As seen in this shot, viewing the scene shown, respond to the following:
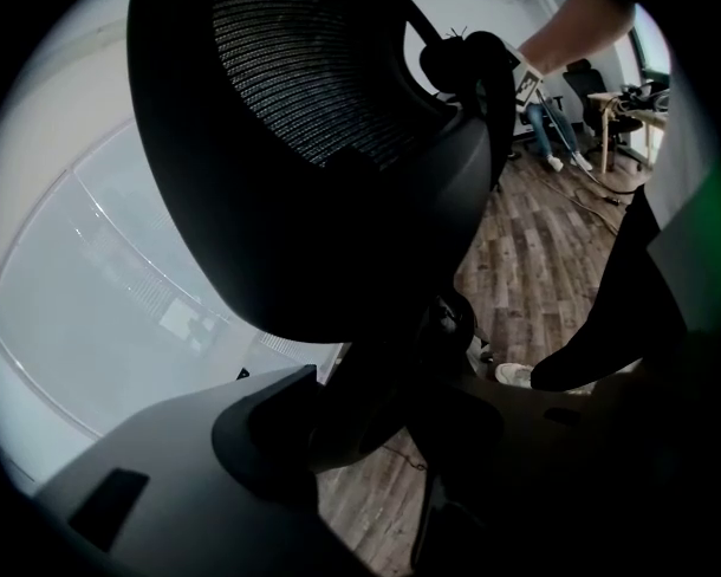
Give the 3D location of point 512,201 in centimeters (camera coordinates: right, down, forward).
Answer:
(145.3, -82.4, 129.0)

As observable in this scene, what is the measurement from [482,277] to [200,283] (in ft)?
5.95

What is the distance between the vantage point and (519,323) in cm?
81.5

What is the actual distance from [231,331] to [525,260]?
198.1cm

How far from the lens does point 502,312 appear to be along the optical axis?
91.0cm

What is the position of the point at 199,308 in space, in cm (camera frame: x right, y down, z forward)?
(-91.7, 11.6, 80.8)

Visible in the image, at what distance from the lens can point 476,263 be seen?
1.22m

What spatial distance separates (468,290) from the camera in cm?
114.1

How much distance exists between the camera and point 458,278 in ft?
4.10

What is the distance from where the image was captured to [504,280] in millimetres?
1006

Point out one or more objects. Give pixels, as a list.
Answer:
- backrest (326,162)

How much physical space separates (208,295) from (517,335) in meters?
1.77

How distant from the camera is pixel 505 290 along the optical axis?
3.176ft

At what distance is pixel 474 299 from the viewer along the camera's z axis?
107.7 cm
